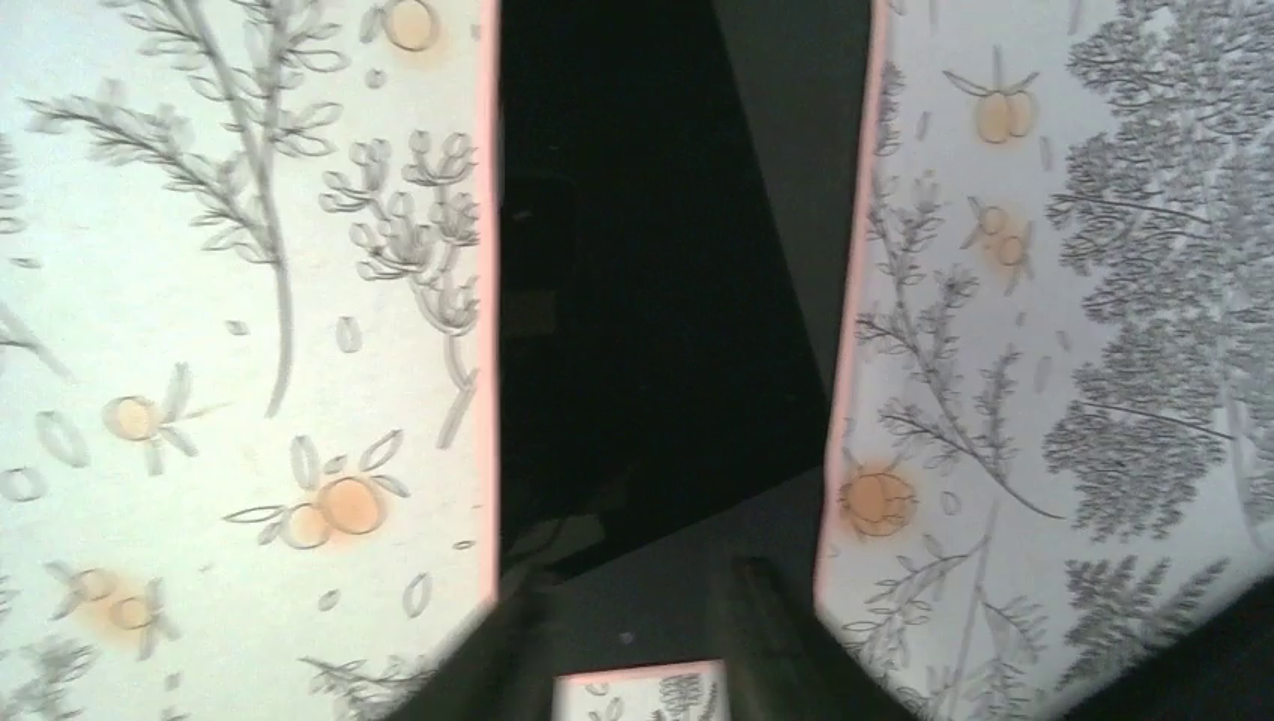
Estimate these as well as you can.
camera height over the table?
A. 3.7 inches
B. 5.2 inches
B
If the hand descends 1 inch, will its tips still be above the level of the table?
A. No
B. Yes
B
